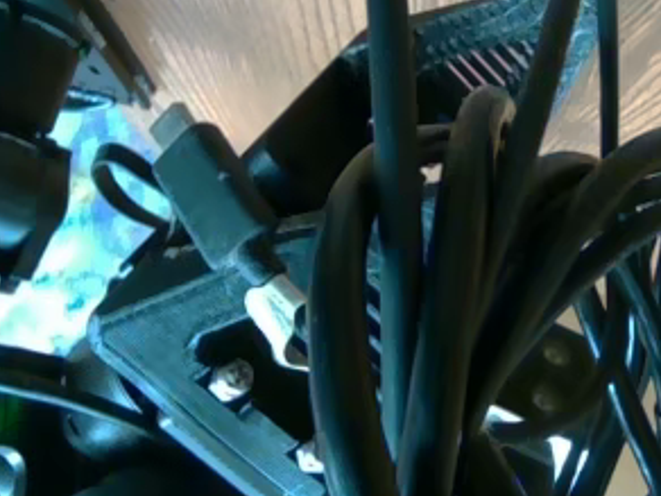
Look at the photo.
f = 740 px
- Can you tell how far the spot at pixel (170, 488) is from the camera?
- 22.5 centimetres
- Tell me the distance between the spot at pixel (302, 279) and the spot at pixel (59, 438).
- 17.3 centimetres
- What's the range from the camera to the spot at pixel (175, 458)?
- 23.4 centimetres
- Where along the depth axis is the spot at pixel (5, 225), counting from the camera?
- 40.3 centimetres
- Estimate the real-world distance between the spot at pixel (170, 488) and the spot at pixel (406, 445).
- 16.0 centimetres
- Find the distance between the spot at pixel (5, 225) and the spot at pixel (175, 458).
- 22.0 centimetres
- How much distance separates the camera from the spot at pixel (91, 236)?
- 99.6 centimetres
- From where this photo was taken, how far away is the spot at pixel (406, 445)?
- 8.1 centimetres
